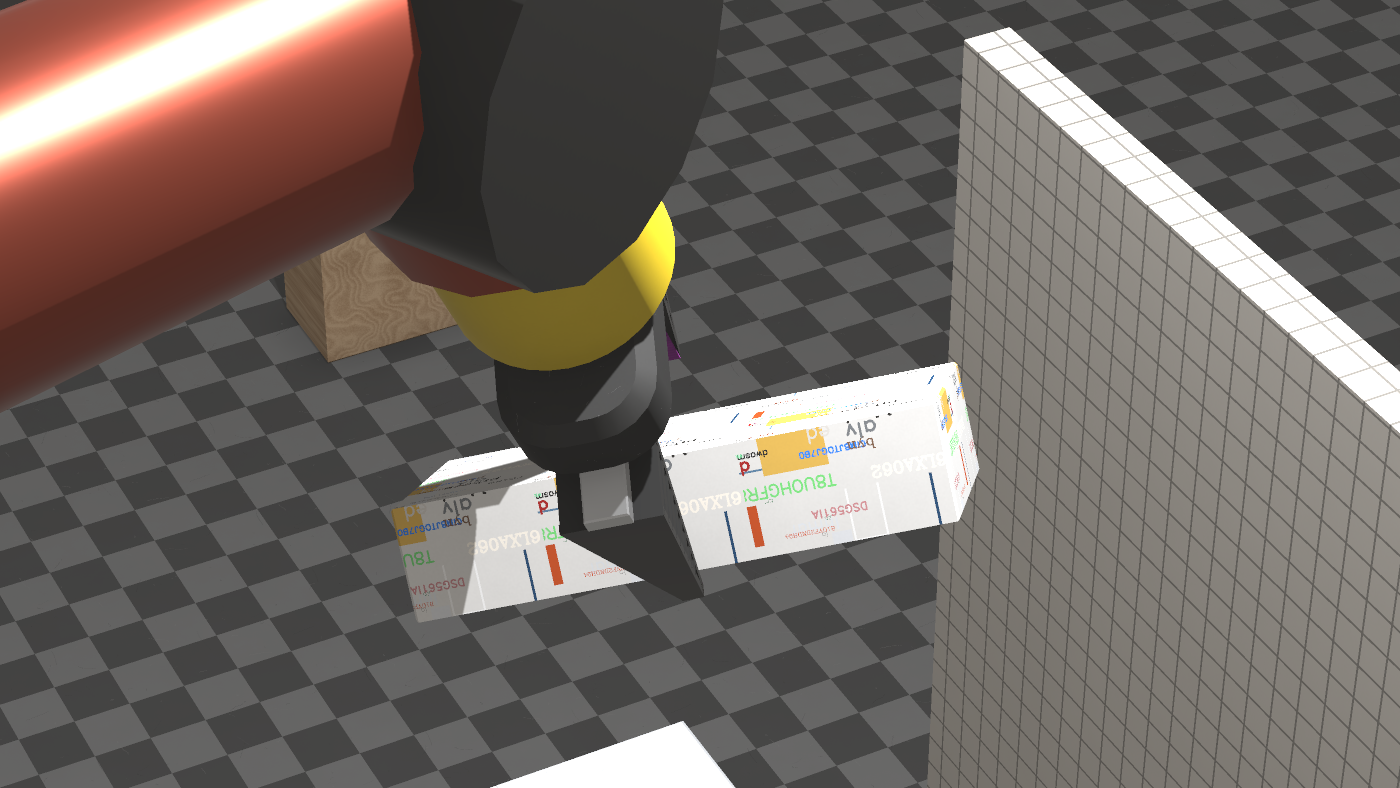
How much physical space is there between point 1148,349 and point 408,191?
535 mm

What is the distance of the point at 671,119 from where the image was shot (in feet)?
3.111

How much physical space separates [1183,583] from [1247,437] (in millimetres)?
91

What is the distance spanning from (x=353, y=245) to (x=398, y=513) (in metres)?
1.811

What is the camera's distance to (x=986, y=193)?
145.7cm

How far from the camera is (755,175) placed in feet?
10.574

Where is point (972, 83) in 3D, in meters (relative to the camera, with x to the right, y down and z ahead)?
(0.103, -0.117, 1.442)

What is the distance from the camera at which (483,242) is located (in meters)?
0.896

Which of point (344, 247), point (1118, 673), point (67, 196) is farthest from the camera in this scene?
point (344, 247)

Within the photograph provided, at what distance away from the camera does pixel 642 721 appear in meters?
2.666

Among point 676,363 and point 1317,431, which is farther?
point 676,363

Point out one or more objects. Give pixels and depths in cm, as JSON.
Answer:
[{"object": "box", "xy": [720, 488], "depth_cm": 113.8}]

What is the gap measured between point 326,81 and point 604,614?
1918 mm

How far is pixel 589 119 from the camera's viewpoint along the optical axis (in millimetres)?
913

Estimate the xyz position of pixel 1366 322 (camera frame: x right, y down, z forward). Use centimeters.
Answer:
(53.3, -5.7, 305.3)

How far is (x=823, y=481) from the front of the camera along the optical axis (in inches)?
44.63

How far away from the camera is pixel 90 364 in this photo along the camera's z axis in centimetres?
82.9

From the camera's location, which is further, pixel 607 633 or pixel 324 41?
pixel 607 633
